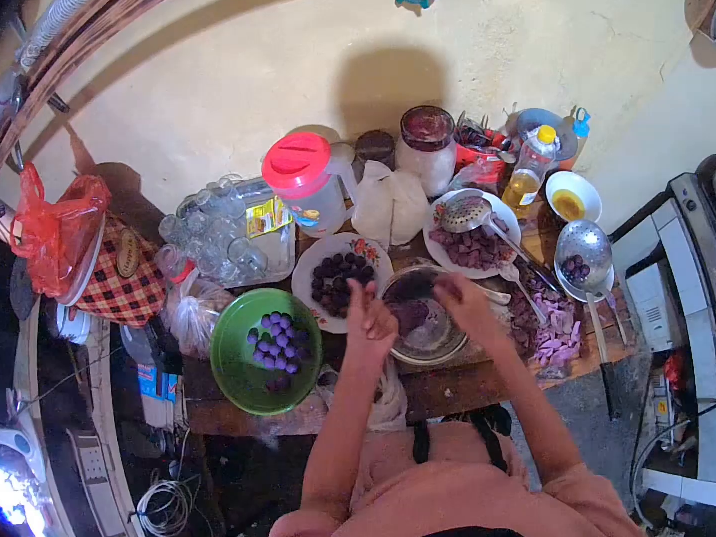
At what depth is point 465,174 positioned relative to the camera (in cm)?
63.5

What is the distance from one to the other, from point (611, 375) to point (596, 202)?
111.0 cm

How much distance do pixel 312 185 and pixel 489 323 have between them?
0.369 m

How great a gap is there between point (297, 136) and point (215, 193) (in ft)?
1.024

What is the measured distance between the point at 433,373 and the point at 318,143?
468 millimetres

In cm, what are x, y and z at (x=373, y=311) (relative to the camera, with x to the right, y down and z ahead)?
(2.1, 6.0, 42.4)

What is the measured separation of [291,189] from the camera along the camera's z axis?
529 mm

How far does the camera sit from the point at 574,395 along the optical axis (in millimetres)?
1059

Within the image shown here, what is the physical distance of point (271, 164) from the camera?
514 millimetres

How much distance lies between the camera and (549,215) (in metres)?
0.635

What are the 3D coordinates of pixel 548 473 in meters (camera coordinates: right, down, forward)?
(0.246, 0.288, 0.292)

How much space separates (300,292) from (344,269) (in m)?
0.104

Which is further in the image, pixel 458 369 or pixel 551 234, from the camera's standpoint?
pixel 551 234

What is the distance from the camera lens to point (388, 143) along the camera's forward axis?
2.028ft

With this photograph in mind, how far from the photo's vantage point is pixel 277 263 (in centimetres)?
69.9

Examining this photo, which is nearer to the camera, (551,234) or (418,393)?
(418,393)

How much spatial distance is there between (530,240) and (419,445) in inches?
19.85

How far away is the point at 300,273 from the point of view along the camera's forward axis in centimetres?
64.8

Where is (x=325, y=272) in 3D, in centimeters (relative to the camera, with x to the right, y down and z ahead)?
(-6.9, 0.8, 64.8)

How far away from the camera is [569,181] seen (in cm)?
60.0
